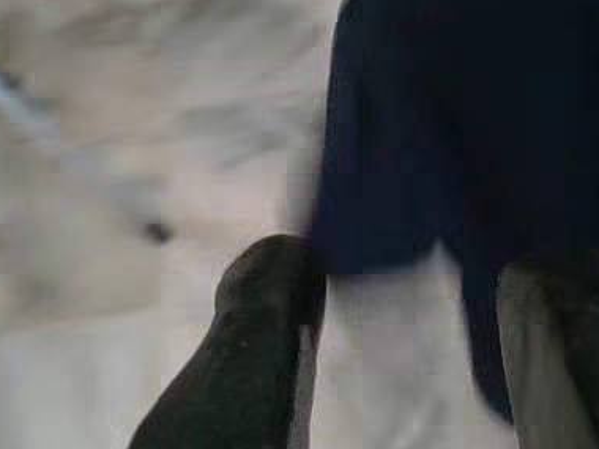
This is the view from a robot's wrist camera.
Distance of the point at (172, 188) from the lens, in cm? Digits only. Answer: 95.6
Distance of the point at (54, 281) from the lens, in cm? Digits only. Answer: 93.4
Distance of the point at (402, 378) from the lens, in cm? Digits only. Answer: 76.4
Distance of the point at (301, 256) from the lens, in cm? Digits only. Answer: 9.1
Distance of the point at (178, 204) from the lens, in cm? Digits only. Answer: 94.1
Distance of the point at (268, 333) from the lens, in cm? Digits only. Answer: 7.0
